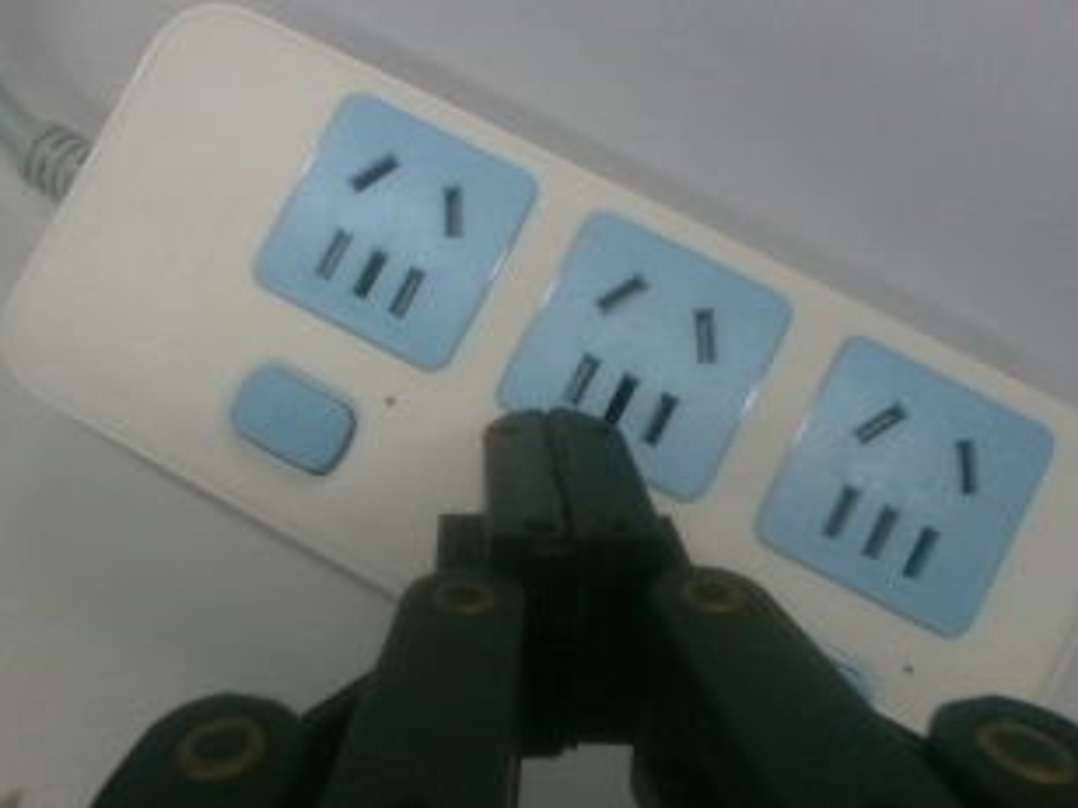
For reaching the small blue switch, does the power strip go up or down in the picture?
down
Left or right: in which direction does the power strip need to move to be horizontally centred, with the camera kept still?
right
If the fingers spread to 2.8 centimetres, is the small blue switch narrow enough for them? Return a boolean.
true
